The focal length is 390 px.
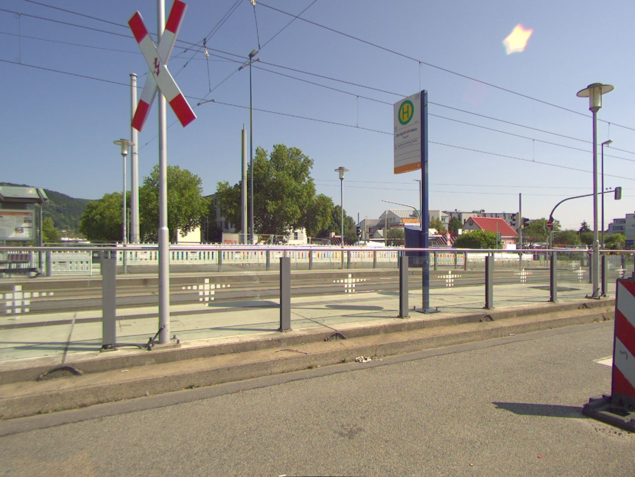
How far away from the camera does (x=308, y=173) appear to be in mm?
70745

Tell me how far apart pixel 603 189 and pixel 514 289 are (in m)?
33.0

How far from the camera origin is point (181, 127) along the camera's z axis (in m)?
4.14

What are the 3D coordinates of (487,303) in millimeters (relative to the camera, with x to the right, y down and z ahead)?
(3048, 1117, 6949)

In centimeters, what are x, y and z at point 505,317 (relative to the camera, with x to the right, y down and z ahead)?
(322, 129, 663)

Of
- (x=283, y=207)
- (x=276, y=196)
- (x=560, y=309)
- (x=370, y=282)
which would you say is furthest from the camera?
(x=276, y=196)

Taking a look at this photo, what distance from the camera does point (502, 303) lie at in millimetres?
7069

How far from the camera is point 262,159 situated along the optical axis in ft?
216

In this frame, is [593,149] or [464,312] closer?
[464,312]

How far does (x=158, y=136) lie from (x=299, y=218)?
63.6 m

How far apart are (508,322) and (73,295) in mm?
8991

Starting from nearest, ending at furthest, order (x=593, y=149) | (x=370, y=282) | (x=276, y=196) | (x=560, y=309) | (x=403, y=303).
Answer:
(x=403, y=303) < (x=560, y=309) < (x=593, y=149) < (x=370, y=282) < (x=276, y=196)

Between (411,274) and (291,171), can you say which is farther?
(291,171)

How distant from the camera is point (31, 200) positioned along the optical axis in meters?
12.3

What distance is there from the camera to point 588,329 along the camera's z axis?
21.8 feet

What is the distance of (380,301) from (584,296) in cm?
469

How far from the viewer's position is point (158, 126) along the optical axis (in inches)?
165

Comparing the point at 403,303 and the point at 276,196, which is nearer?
the point at 403,303

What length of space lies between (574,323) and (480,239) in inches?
1468

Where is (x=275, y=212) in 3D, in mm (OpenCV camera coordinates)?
(-6705, -4028, 62926)

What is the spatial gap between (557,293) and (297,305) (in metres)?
5.94

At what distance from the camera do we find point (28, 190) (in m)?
12.1

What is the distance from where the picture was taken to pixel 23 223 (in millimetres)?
12294
